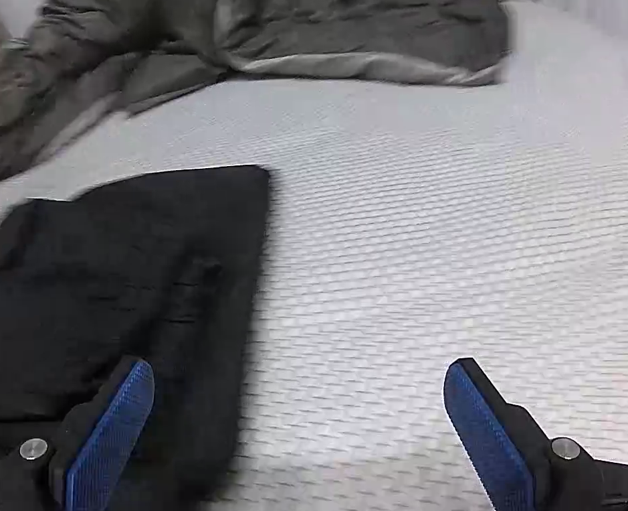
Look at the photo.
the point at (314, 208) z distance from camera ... 328 millimeters
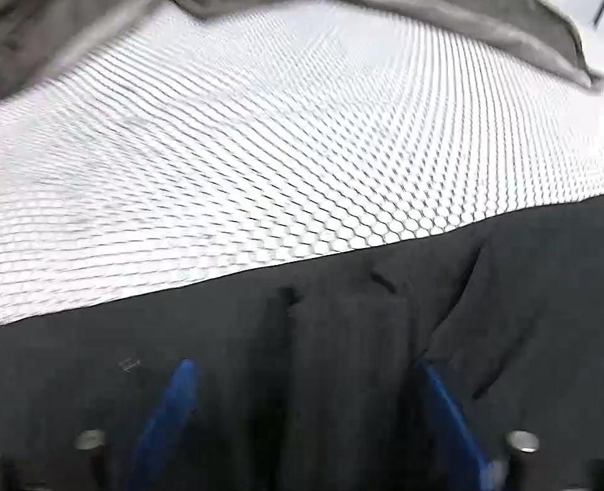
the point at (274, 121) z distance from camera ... 309 millimeters
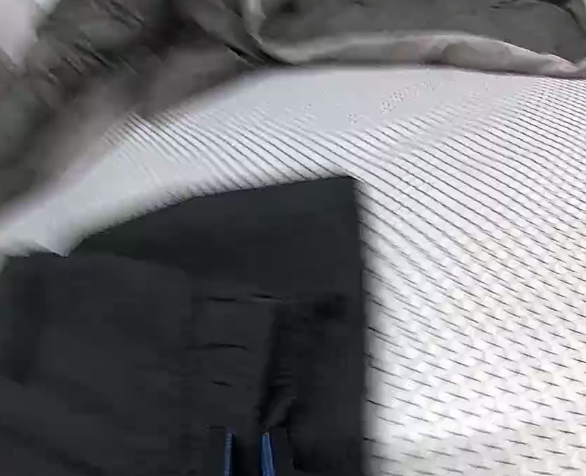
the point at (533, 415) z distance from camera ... 137 millimeters
